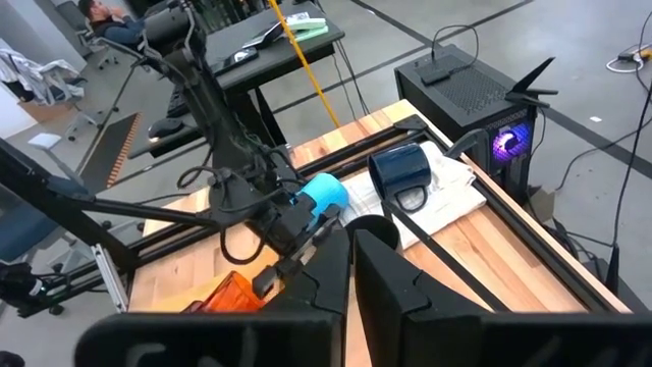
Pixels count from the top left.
Can you estimate how far point (322, 115) is from point (494, 155) in meters? Number only.
1.58
Can you estimate how far point (317, 270) is from point (161, 231) in meters? Number only.
0.81
Can you estimate how far point (350, 84) is from point (62, 209) in meters? Number only.
2.40
